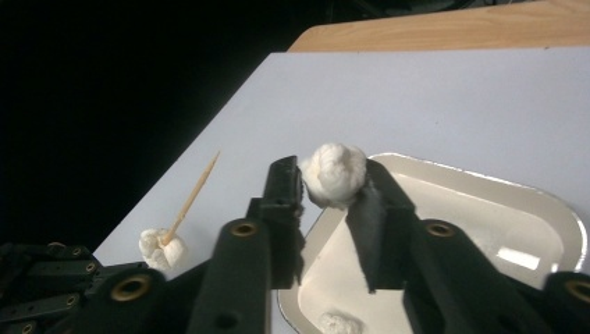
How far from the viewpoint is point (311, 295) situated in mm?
227

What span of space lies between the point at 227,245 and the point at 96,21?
0.928 metres

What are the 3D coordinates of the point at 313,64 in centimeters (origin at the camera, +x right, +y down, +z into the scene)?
(2.8, -14.7, 43.7)

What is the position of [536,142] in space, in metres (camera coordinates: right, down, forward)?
(0.168, -0.017, 0.208)

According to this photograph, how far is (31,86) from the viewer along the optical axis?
0.722 metres

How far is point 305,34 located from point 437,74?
33.2 cm

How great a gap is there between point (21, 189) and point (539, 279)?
999 millimetres

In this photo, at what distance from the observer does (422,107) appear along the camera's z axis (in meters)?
0.282

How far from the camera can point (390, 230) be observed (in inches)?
2.95

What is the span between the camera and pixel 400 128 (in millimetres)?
281

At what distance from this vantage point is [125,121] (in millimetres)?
827

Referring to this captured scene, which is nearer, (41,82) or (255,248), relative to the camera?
(255,248)

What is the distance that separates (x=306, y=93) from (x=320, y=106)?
0.043 metres

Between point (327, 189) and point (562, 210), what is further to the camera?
point (562, 210)

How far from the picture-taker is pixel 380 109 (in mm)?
310

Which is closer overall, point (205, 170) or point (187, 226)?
point (187, 226)

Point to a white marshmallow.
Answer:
(162, 248)

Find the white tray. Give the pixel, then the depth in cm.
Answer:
(557, 209), 16.6 cm

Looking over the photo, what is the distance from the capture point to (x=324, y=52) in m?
0.444
